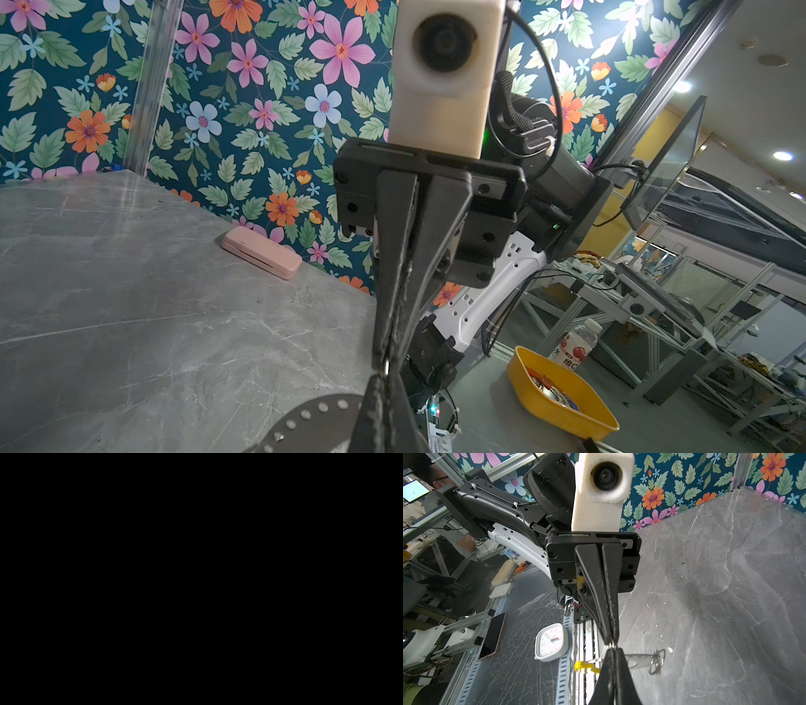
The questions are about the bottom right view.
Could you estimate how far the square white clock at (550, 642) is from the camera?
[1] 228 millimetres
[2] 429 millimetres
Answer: [2] 429 millimetres
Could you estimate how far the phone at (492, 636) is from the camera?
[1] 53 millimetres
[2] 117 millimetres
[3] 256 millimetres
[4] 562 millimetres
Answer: [4] 562 millimetres
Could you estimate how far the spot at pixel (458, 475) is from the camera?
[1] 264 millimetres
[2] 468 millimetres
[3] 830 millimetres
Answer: [2] 468 millimetres
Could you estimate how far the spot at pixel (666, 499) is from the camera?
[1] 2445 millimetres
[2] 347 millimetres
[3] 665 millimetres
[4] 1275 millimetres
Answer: [3] 665 millimetres
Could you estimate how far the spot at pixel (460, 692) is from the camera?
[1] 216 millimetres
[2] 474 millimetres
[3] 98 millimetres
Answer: [2] 474 millimetres
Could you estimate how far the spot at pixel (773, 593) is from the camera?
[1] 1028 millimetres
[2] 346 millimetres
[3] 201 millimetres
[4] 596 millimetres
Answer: [2] 346 millimetres
